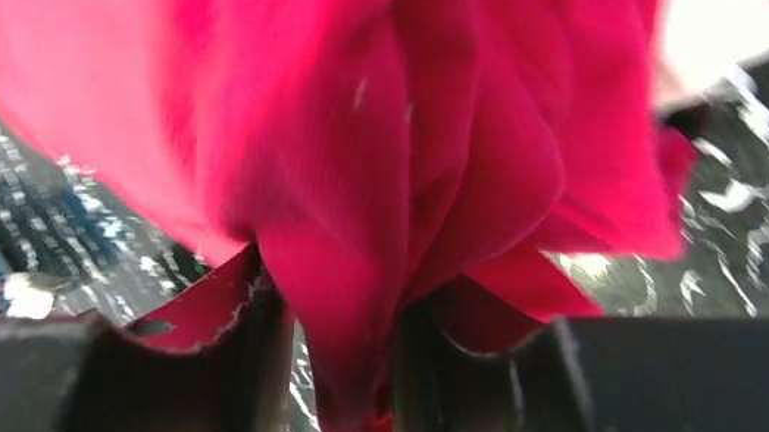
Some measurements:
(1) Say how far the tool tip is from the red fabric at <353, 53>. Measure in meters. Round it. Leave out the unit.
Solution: 0.07
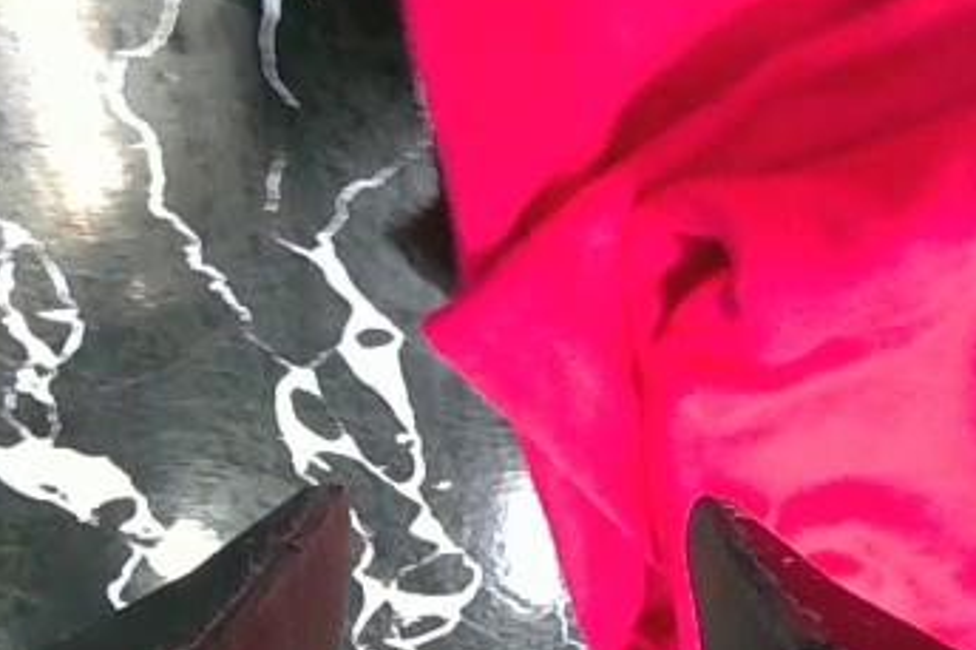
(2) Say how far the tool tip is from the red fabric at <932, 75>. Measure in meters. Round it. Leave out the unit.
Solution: 0.09
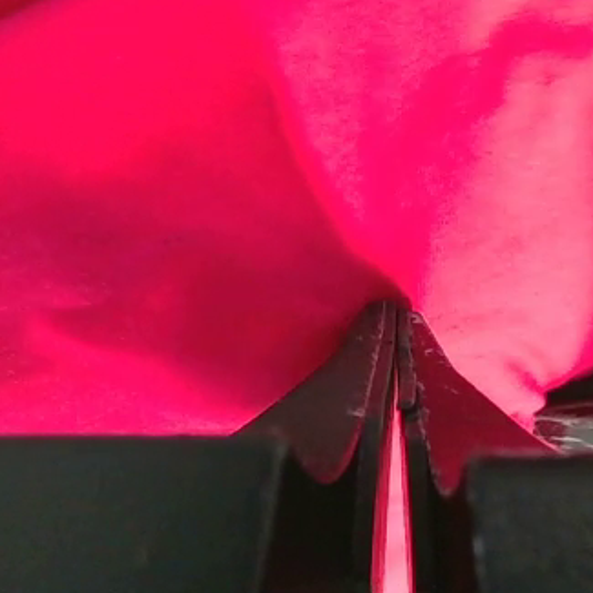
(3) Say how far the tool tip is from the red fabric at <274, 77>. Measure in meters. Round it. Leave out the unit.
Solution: 0.06
